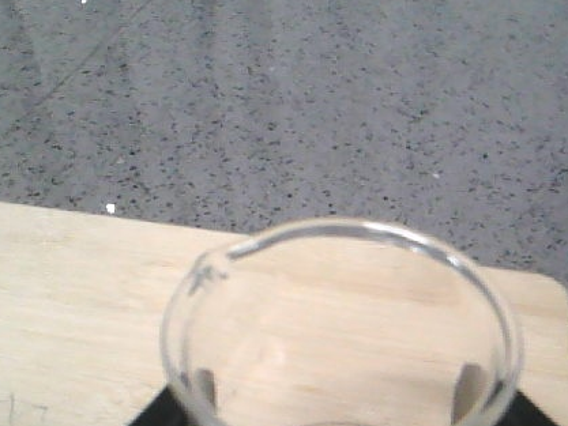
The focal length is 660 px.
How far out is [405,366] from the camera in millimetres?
136

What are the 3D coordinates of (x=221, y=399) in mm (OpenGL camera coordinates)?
(-12, -35, -124)

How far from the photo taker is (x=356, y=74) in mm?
318

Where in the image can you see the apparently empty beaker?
(339,374)

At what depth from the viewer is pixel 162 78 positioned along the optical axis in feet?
1.06

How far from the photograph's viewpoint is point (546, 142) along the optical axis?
10.46 inches

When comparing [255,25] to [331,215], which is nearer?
[331,215]

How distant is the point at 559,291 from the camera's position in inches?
6.86

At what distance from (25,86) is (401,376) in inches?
9.85

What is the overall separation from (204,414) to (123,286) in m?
0.10

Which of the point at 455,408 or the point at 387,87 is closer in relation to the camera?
the point at 455,408

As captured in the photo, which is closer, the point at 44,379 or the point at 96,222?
the point at 44,379

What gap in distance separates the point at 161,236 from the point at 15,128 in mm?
123

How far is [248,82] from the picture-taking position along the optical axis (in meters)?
0.32

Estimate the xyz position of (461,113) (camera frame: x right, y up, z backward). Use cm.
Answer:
(7.7, 4.3, -28.6)

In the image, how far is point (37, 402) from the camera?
15.8 cm

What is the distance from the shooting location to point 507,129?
27.4 centimetres
